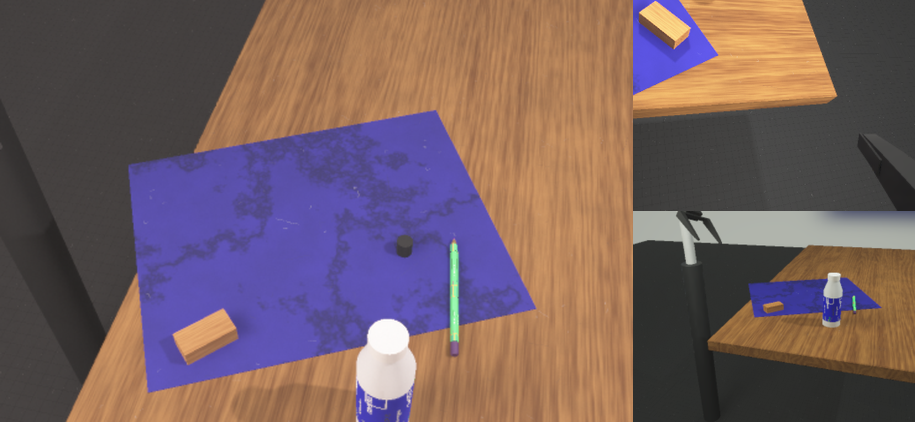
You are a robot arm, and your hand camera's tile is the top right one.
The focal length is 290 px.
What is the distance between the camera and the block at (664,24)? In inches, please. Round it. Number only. 12
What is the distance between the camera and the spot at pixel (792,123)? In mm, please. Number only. 1344
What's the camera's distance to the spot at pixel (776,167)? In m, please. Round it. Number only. 1.23
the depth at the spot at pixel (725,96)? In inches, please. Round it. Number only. 13
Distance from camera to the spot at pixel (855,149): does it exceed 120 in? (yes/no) no
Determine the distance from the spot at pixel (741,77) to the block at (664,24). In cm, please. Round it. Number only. 11
